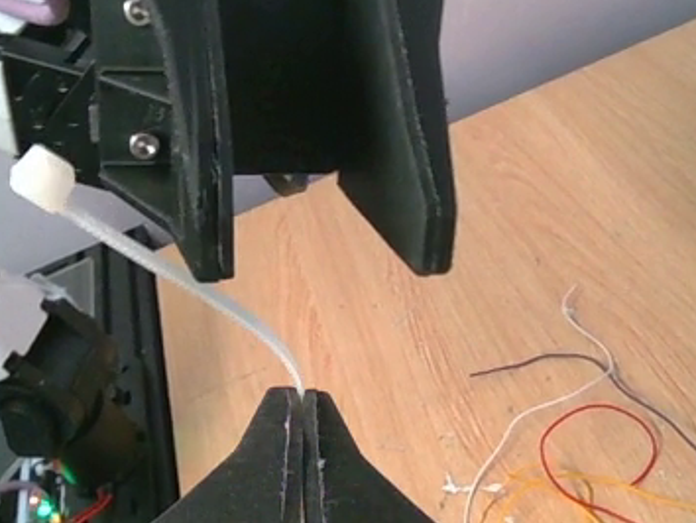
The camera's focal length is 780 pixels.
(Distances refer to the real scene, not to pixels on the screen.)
Length of the straight line joining the point at (270,256) and the point at (262,172)?
Answer: 0.533 metres
Compute the norm of the vector from the point at (58,56) to the point at (0,83).
Answer: 0.028 metres
How far does the point at (262,172) lie from the point of view of this shot?
Answer: 0.196 metres
Checking: how far is the point at (624,16) from the point at (433,286)?
Answer: 0.414 metres
Which one is deeper in the image, the point at (624,16) or the point at (58,56)?
Answer: the point at (624,16)
Say the depth of the point at (0,83).
Answer: 0.293 metres
camera to the point at (433,286) longer than camera to the point at (270,256)?
Answer: no
